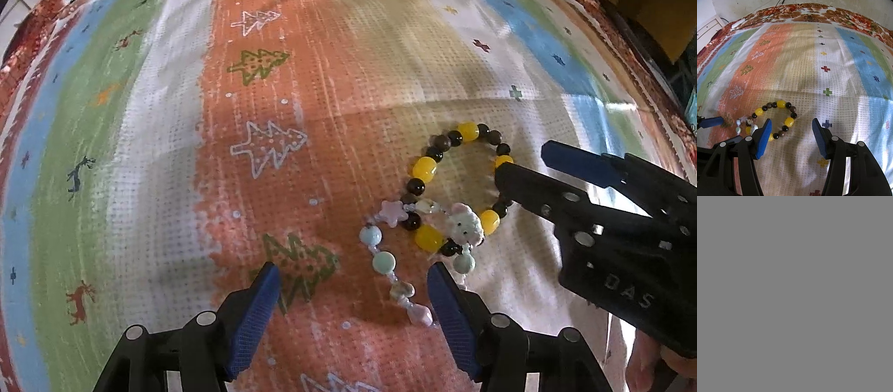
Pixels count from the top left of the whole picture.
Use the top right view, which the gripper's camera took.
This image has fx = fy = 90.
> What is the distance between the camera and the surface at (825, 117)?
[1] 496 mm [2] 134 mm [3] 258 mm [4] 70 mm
2
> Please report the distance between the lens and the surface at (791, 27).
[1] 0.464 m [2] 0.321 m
2
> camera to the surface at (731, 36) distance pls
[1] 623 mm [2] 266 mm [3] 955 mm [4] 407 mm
4
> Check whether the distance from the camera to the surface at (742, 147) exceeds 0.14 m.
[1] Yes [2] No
2
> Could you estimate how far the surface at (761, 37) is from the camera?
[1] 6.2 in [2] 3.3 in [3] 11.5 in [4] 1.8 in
3
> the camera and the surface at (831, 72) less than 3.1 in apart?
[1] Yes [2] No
2
